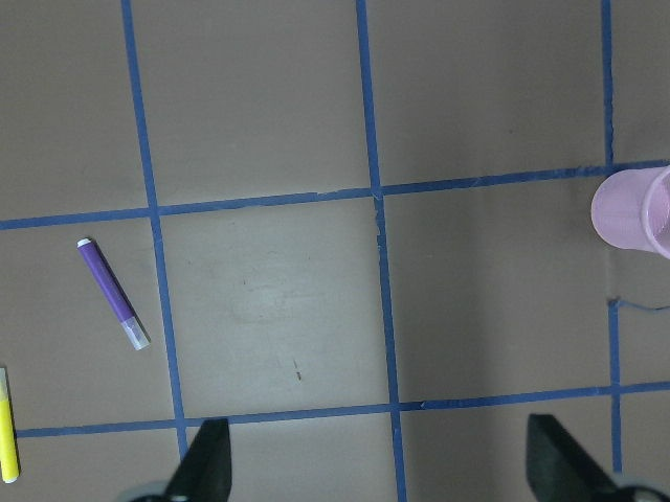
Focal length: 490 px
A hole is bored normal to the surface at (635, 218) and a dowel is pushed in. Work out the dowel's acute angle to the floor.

3 deg

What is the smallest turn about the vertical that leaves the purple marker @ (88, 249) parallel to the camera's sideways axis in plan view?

64 deg

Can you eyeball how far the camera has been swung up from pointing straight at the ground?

7 deg

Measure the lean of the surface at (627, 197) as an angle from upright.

1 deg

